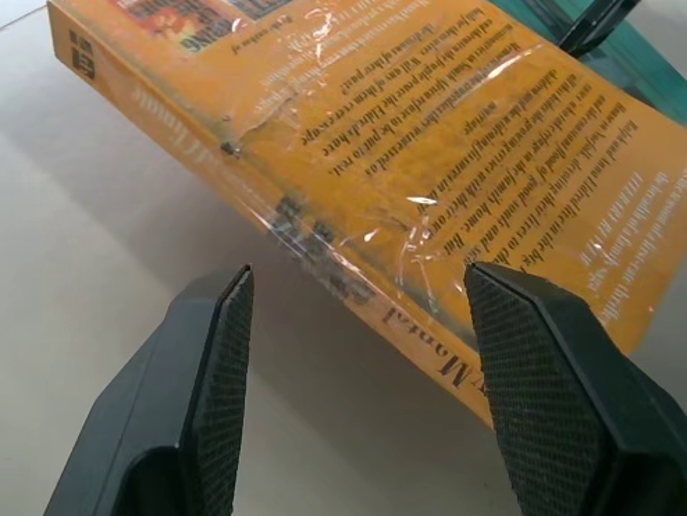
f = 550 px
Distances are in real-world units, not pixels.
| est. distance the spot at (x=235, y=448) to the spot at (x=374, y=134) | 5 in. |
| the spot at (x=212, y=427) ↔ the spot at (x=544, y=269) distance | 6 in. |
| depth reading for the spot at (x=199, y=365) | 3 in. |
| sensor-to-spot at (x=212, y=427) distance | 3 in. |
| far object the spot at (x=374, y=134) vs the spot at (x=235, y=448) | The spot at (x=374, y=134). |
